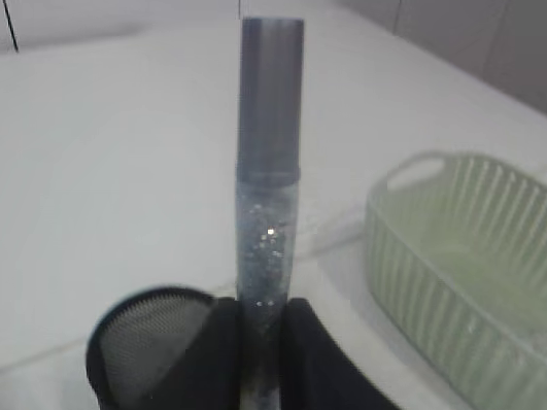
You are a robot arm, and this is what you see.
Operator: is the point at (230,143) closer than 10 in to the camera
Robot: no
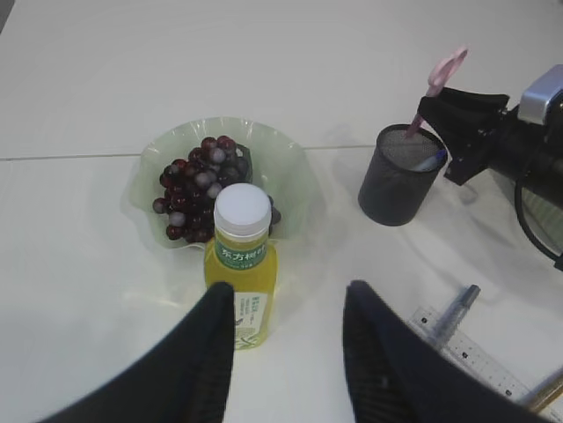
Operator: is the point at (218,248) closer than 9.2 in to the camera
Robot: no
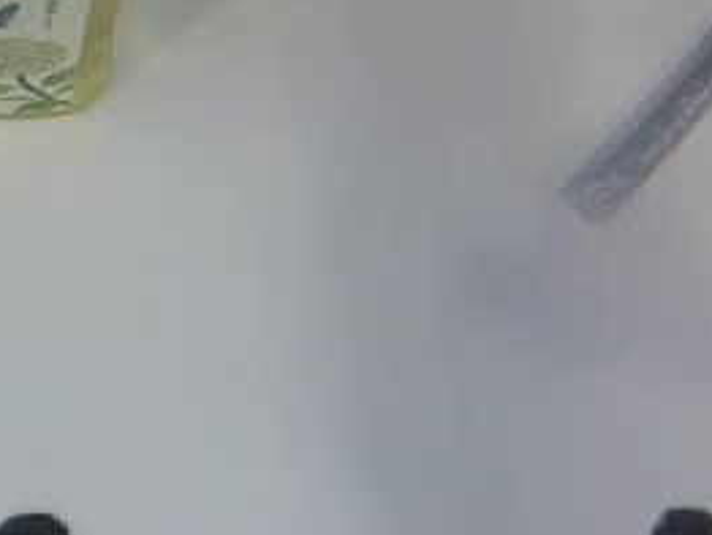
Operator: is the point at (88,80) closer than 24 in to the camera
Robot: yes
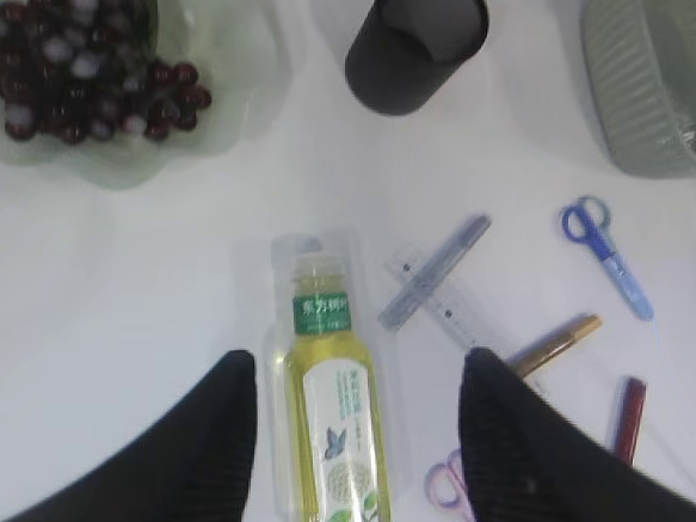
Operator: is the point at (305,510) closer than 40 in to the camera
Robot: yes
